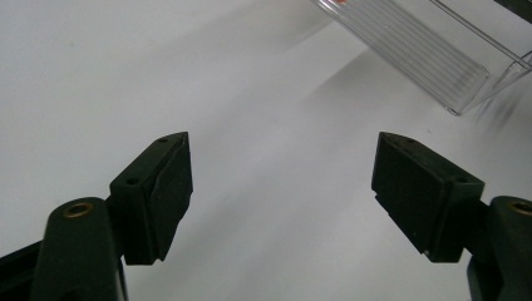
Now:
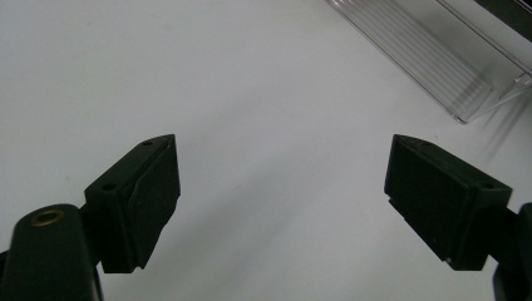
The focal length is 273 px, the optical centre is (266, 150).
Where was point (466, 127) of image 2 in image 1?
[460, 118]
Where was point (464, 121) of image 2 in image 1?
[458, 112]
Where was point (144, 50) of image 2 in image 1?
[133, 66]
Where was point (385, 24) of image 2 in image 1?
[375, 19]
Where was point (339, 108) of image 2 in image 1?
[329, 109]
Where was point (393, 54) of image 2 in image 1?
[383, 50]
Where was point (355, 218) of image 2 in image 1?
[348, 220]
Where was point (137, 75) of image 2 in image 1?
[127, 92]
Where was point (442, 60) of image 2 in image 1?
[434, 52]
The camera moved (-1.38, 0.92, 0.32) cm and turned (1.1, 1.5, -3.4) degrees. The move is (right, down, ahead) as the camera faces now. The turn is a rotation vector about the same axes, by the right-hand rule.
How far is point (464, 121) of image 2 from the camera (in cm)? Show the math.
Same point in image 1: (458, 112)
Lens distortion: small
Corrected for the turn = (458, 112) rotated by (-1.1, -1.5, 3.4) degrees = (449, 129)
Disparity in x = 449 − 464 = -15 px
Pixels from centre = 449 − 266 = 183 px
Depth = (focal length × move right − pixels from centre × move ahead) / disparity = (273 × (-1.38) − 183 × 0.32) / (-15) = (-376.74 − 58.56) / (-15) = -435.3 / (-15) = 29.0 cm
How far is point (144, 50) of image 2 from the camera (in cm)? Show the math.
Same point in image 1: (133, 66)
Lens distortion: small
Corrected for the turn = (133, 66) rotated by (-1.1, -1.5, 3.4) degrees = (130, 63)
Disparity in x = 130 − 144 = -14 px
Pixels from centre = 130 − 266 = -136 px
Depth = (focal length × move right − pixels from centre × move ahead) / disparity = (273 × (-1.38) − (-136) × 0.32) / (-14) = (-376.74 − (-43.52)) / (-14) = -333.22 / (-14) = 23.8 cm
